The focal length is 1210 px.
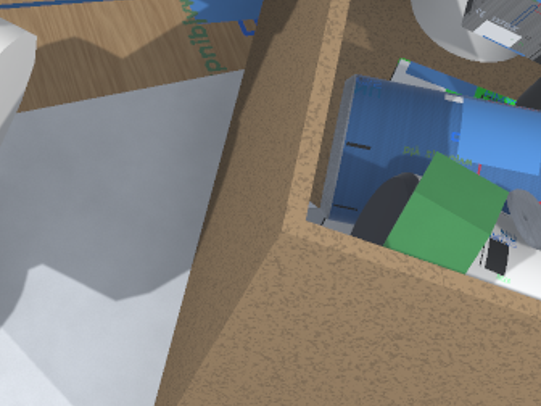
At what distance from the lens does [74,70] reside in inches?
26.89

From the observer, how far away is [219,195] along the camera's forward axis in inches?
24.27

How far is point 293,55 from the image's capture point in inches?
20.17

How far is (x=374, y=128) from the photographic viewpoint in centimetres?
57.0

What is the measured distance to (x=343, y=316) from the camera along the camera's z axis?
42.7 cm

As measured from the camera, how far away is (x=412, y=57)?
2.507ft

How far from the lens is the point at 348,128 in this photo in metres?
0.570
